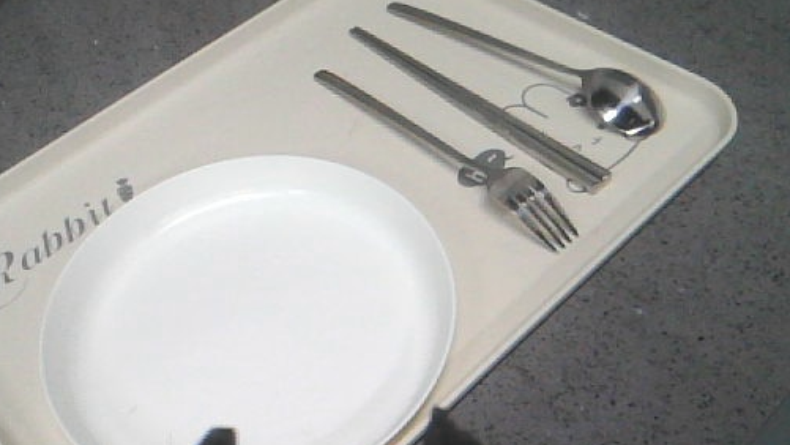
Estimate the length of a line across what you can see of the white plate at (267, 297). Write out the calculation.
Real span ≈ 18.3 cm
Opposite edges: (43, 328), (453, 328)
Apparent span = 453 - 43 = 410 px
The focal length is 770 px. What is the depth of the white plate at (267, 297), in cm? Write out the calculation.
Depth = focal length × real span / apparent span = 770 × 18.3 / 410 = 34.4 cm
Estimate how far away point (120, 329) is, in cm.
36.5
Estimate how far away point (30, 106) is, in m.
0.476
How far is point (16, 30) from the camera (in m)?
0.526
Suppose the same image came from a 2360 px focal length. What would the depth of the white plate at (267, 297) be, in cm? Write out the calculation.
Depth = focal length × real span / apparent span = 2360 × 18.3 / 410 = 105.3 cm
